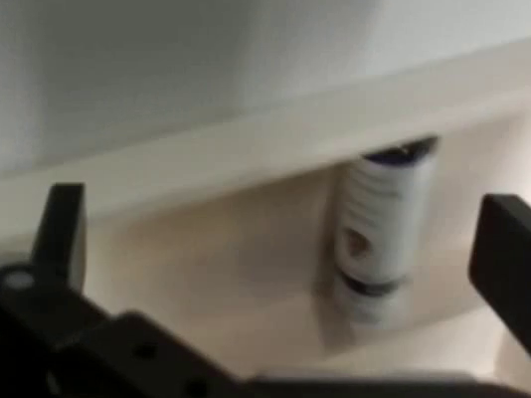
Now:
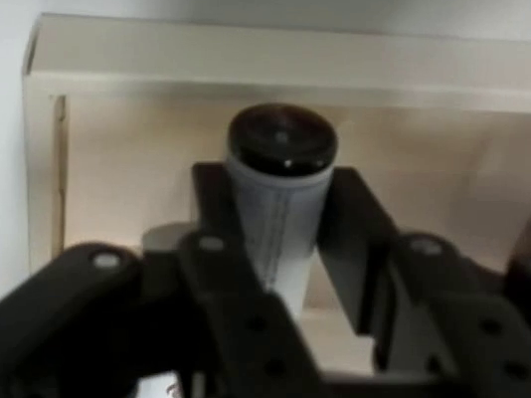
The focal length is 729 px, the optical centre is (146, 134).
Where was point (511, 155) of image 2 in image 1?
[273, 210]
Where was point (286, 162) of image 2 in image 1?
hidden
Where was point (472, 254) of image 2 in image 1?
[284, 302]
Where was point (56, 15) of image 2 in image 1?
out of view
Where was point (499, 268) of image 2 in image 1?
[313, 306]
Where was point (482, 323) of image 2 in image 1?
on the gripper
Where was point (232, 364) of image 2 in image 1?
on the gripper
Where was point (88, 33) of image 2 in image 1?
out of view
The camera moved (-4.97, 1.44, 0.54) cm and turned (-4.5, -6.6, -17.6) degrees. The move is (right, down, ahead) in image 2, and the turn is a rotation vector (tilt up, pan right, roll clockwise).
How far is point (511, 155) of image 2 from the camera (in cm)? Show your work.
Match in image 1: (273, 210)
Lens distortion: small
Without the rotation = (273, 210) rotated by (4.5, 6.6, 17.6) degrees = (338, 203)
Shift in x = 338 − 511 = -173 px
Pixels from centre = 338 − 146 = 192 px
Depth = (focal length × move right − pixels from centre × move ahead) / shift = (729 × (-4.97) − 192 × 0.54) / (-173) = (-3623.13 − 103.68) / (-173) = -3726.81 / (-173) = 21.5 cm
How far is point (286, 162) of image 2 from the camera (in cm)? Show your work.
Match in image 1: hidden, so can't triangulate
Estimated depth ≈ 15.1 cm
